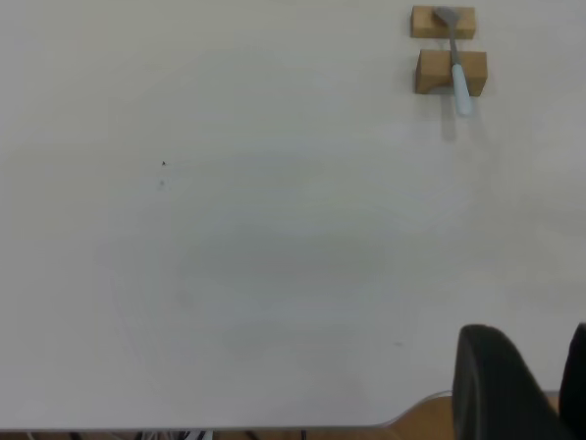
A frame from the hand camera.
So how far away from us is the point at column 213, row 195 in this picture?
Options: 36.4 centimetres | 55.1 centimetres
55.1 centimetres

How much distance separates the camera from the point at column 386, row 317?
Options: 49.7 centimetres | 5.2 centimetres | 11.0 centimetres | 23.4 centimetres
49.7 centimetres

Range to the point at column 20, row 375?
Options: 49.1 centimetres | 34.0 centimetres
49.1 centimetres

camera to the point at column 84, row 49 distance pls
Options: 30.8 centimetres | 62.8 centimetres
62.8 centimetres

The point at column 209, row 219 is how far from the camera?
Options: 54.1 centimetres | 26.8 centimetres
54.1 centimetres

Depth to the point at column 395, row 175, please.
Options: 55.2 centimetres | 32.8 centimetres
55.2 centimetres

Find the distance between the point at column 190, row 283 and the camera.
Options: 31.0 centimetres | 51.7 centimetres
51.7 centimetres

